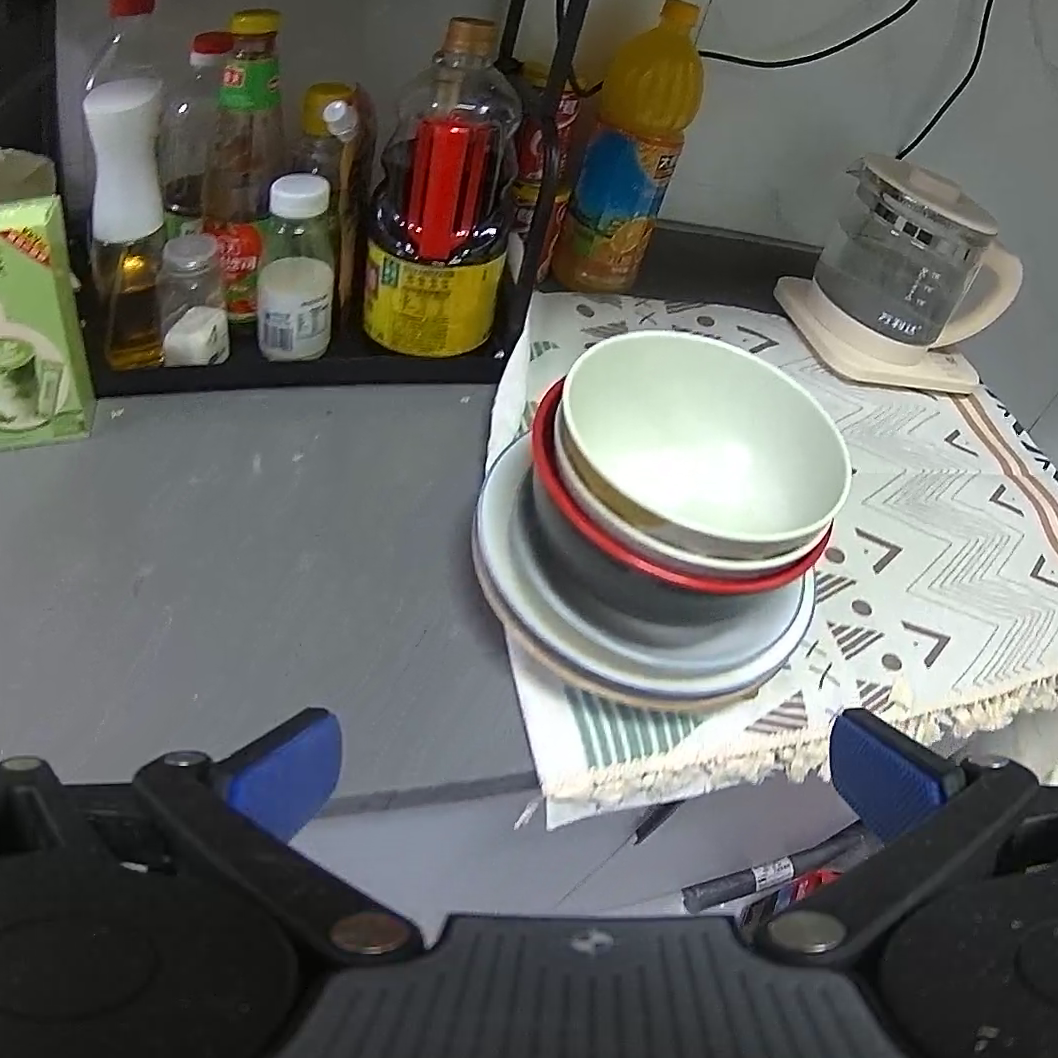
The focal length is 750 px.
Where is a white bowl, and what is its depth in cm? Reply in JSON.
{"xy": [698, 441], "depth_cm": 41.9}
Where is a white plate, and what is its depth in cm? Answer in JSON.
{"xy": [654, 675], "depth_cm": 36.5}
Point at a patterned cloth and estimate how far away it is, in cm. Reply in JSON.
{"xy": [976, 598], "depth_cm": 52.5}
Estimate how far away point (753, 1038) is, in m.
0.047
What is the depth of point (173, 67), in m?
0.408
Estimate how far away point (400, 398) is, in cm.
50.5
